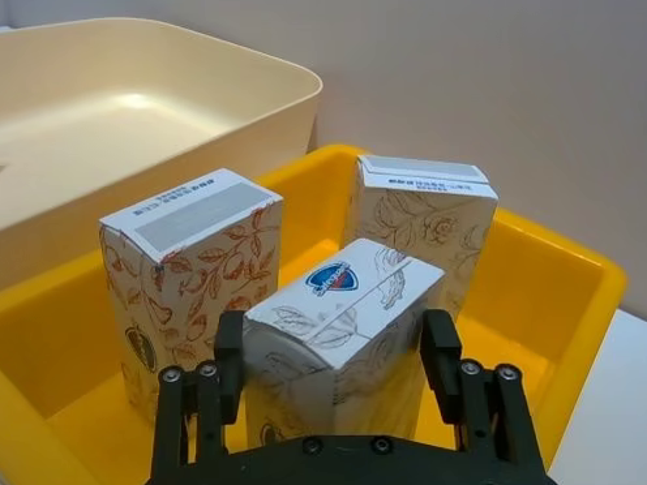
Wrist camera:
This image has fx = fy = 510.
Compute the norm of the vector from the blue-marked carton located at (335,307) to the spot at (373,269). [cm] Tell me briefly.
About 1.8 cm apart.
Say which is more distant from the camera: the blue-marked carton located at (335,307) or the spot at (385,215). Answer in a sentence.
The spot at (385,215) is deeper.
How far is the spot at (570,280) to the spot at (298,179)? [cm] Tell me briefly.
Close to 15.2 cm.
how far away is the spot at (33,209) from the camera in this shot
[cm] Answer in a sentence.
The camera is 34.6 cm from the spot at (33,209).
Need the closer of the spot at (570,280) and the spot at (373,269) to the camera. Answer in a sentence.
Pretty sure it's the spot at (373,269).
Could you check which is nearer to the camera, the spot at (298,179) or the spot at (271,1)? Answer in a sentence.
Pretty sure it's the spot at (298,179).
